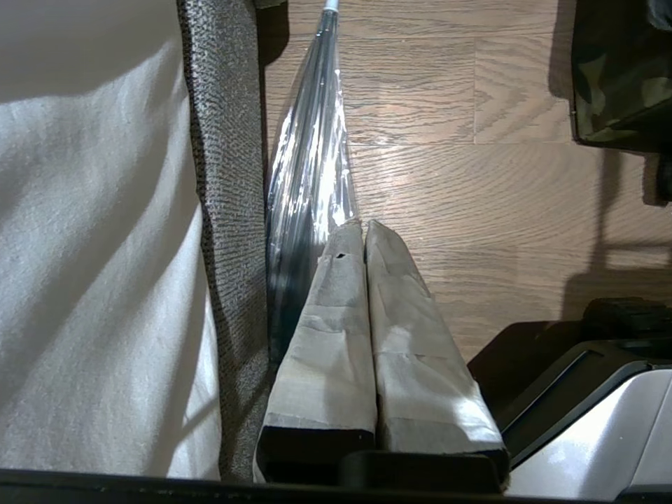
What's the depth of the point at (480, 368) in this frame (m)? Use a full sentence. Seen from the camera, the point at (480, 368) lies at a depth of 0.651m.
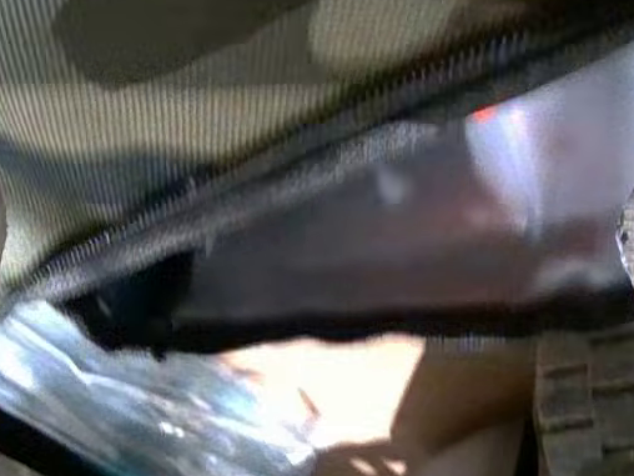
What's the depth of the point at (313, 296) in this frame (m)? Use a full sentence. Seen from the camera, the point at (313, 296) lies at a depth of 0.177m.
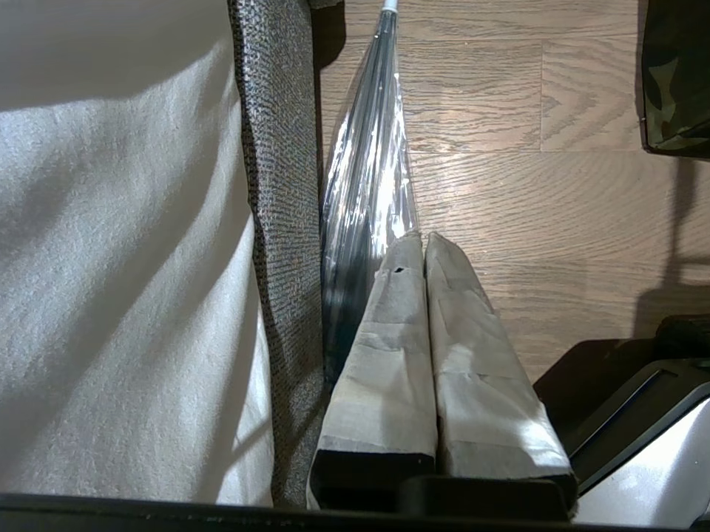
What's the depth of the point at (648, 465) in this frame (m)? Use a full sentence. Seen from the camera, the point at (648, 465) lies at a depth of 0.394m.
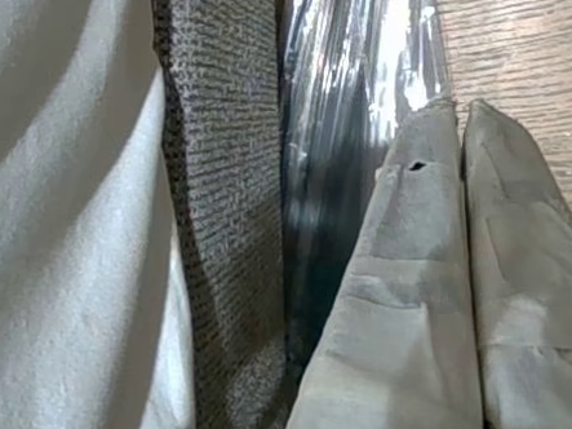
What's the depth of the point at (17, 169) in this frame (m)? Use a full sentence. Seen from the camera, the point at (17, 169) lies at a depth of 0.190m.
